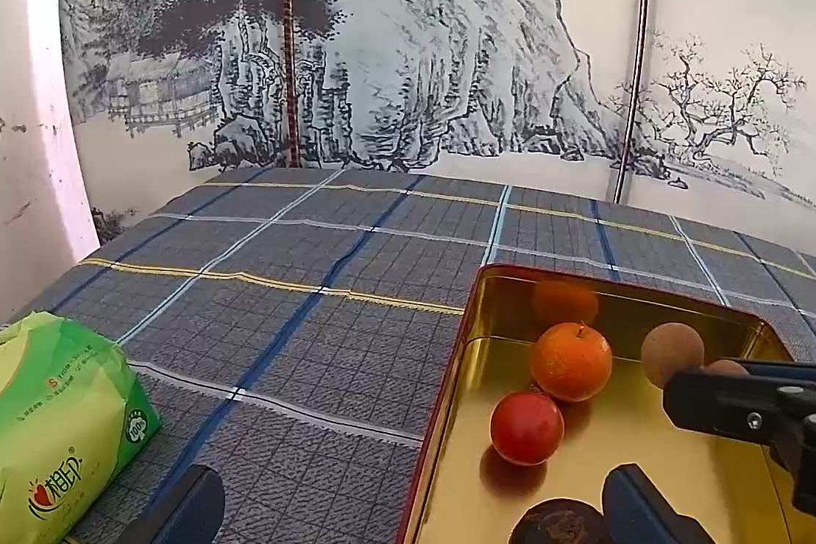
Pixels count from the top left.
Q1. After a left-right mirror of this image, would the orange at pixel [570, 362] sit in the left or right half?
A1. left

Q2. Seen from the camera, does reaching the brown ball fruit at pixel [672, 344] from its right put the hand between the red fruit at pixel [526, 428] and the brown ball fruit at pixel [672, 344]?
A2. no

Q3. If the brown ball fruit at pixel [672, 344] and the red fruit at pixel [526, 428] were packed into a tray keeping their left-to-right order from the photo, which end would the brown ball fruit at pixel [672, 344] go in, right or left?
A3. right

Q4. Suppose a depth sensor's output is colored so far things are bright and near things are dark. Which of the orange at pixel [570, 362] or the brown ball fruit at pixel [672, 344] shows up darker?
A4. the brown ball fruit

